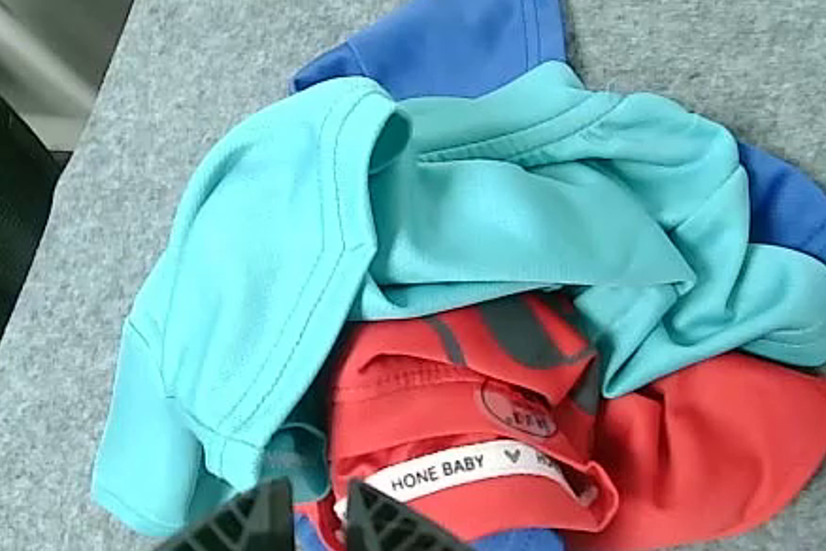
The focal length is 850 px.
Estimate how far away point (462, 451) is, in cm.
23.3
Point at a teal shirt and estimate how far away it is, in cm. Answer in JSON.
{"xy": [349, 204], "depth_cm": 22.6}
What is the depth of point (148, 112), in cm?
45.7
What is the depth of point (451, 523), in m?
0.229
